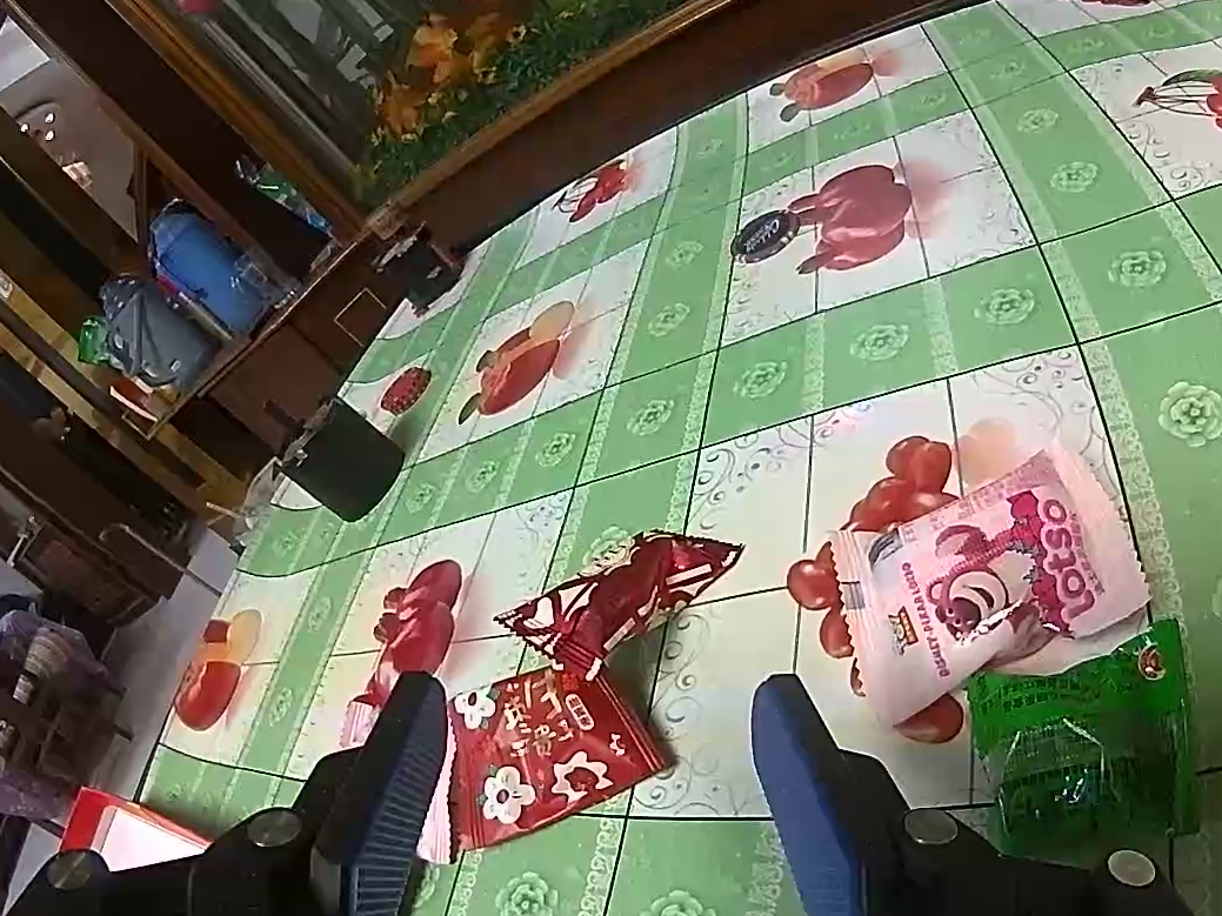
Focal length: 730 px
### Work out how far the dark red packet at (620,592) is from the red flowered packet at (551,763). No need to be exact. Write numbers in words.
Six centimetres

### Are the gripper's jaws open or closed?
The gripper's jaws are open.

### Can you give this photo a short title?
Snack packets on a fruit-print tablecloth

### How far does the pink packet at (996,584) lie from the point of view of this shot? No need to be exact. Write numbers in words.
Fourteen centimetres

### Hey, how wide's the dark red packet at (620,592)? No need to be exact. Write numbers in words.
Two centimetres

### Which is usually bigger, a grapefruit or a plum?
A grapefruit is usually bigger than a plum.

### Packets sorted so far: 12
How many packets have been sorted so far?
12 packets

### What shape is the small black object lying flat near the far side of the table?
Round, like a disc

